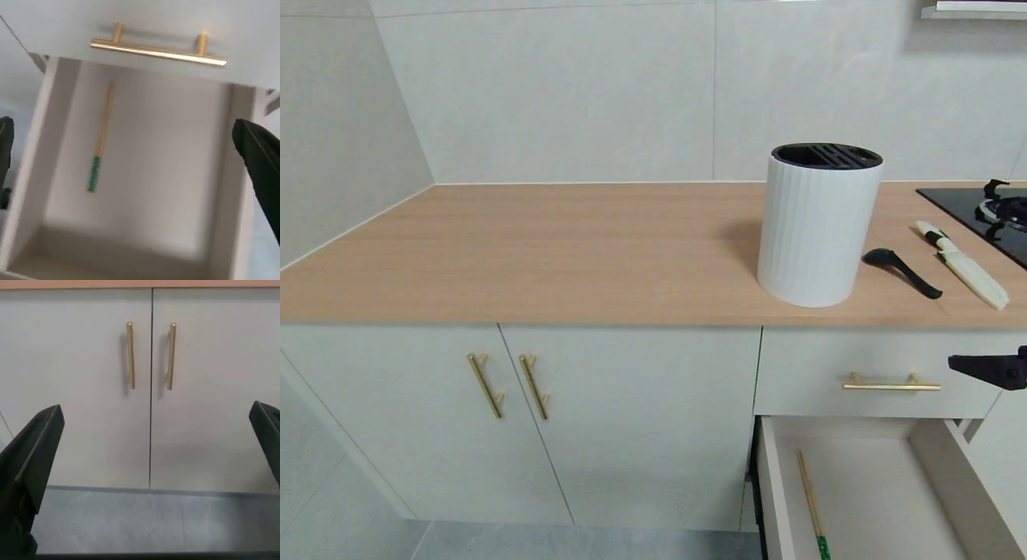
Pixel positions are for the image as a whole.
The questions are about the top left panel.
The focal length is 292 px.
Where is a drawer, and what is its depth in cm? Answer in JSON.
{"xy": [167, 170], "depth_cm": 58.5}
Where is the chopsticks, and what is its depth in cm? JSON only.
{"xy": [101, 139], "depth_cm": 59.9}
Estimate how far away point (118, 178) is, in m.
0.591
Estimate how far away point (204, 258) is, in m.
0.547
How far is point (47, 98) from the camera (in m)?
0.478
